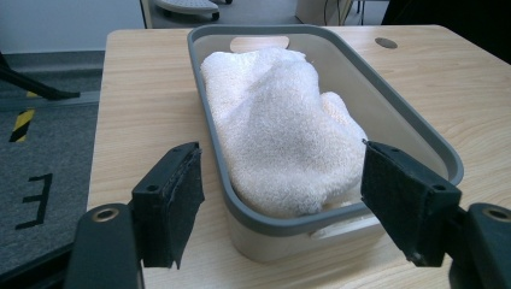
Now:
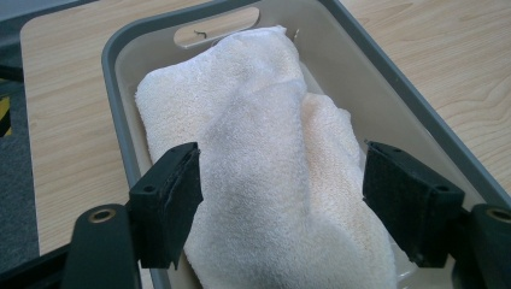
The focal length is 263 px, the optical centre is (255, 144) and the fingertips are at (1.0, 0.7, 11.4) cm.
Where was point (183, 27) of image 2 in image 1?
[239, 37]
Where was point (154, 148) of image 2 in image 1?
[213, 89]
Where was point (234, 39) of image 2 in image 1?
[272, 48]
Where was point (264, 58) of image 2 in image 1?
[293, 58]
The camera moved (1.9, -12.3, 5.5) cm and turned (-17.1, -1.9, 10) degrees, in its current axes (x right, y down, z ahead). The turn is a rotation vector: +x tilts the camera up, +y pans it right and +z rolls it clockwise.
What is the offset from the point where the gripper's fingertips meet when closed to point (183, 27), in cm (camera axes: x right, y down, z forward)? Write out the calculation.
Same point in image 1: (239, 37)
Lens distortion: small
Corrected for the turn = (239, 37) rotated by (17.1, 1.9, -10) degrees = (216, -65)
Parallax in y = -65 - 27 = -92 px
Pixels from centre = -65 - 144 = -209 px
Depth = (focal length · move down - pixels from centre · move ahead) / parallax = (263 · (-12.3) - (-209) · 5.5) / (-92) = (-3234.9 - (-1149.5)) / (-92) = -2085.4 / (-92) = 22.7 cm
Right of the camera = (x - centre x) · depth / focal length = (183 - 255) · 22.7 / 263 = -6.2 cm
Down from the camera = (y - centre y) · depth / focal length = (27 - 144) · 22.7 / 263 = -10.1 cm
Offset = (right, down, depth) - fingertips = (-6.2, -10.1, 22.7) - (1.0, 0.7, 11.4) = (-7.2, -10.8, 11.3) cm
Between the fingers? no
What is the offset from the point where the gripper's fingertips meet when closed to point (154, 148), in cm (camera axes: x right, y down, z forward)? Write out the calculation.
Same point in image 1: (213, 89)
Lens distortion: small
Corrected for the turn = (213, 89) rotated by (17.1, 1.9, -10) degrees = (201, 9)
Parallax in y = 9 - 148 = -139 px
Pixels from centre = 9 - 144 = -135 px
Depth = (focal length · move down - pixels from centre · move ahead) / parallax = (263 · (-12.3) - (-135) · 5.5) / (-139) = (-3234.9 - (-742.5)) / (-139) = -2492.4 / (-139) = 17.9 cm
Right of the camera = (x - centre x) · depth / focal length = (154 - 255) · 17.9 / 263 = -6.9 cm
Down from the camera = (y - centre y) · depth / focal length = (148 - 144) · 17.9 / 263 = 0.3 cm
Offset = (right, down, depth) - fingertips = (-6.9, 0.3, 17.9) - (1.0, 0.7, 11.4) = (-7.9, -0.4, 6.5) cm
Between the fingers? no
